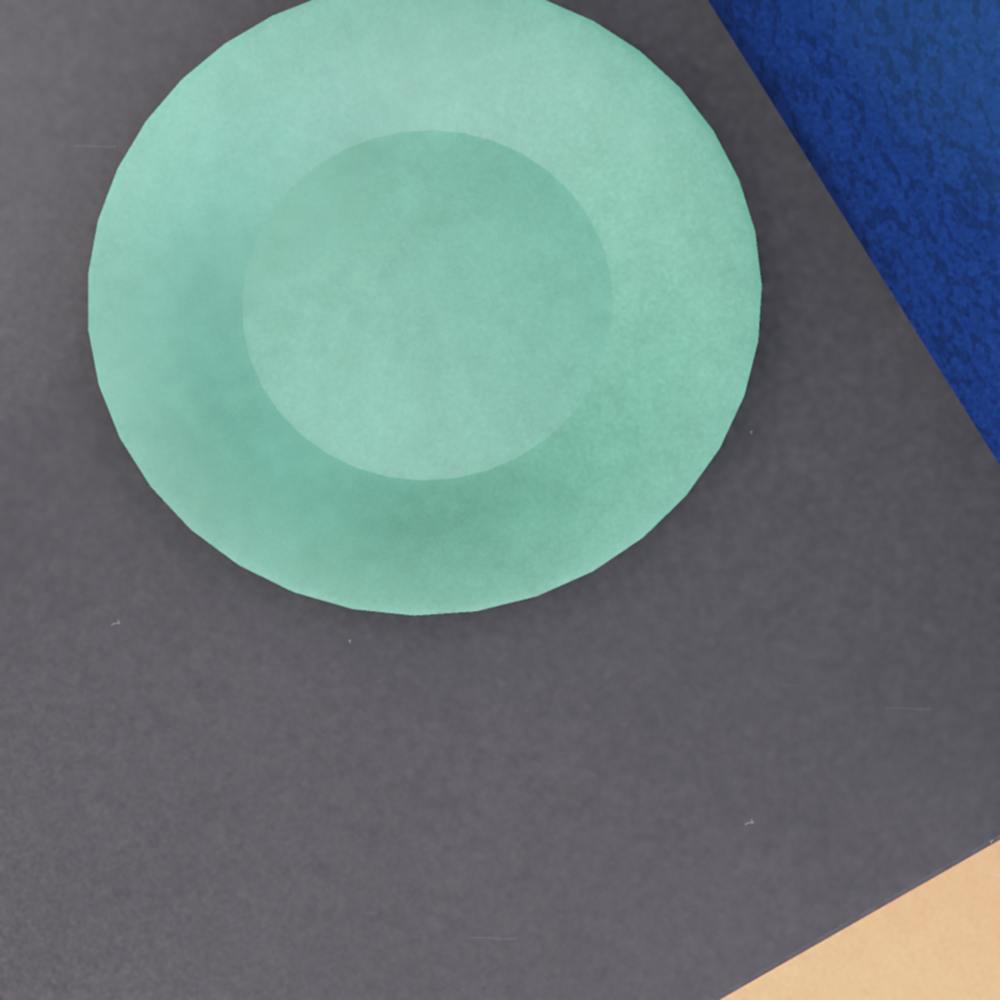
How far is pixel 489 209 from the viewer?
46.0 centimetres

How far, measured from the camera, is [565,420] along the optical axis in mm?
444

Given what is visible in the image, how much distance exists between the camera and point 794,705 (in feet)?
1.401

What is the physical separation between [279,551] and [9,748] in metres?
0.110

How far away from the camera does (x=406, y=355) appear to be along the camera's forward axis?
0.448m

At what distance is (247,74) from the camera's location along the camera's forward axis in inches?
17.93

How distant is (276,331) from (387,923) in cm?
20.2

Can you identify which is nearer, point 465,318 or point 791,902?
point 791,902

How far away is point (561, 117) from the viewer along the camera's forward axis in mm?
461

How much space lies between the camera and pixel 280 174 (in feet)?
1.511

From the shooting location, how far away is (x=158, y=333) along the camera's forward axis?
1.440ft

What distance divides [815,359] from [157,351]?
0.744 feet

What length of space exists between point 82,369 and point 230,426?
6.0 cm

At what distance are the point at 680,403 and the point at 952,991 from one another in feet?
2.439

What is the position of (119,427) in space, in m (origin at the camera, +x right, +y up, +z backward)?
(-0.125, 0.024, -0.424)

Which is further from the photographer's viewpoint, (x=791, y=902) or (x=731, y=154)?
(x=731, y=154)

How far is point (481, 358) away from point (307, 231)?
7.8 cm

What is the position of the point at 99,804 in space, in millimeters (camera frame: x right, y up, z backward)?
(-130, -99, -420)

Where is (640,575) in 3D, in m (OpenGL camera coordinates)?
(0.047, -0.025, -0.436)

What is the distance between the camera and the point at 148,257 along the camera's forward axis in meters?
0.443
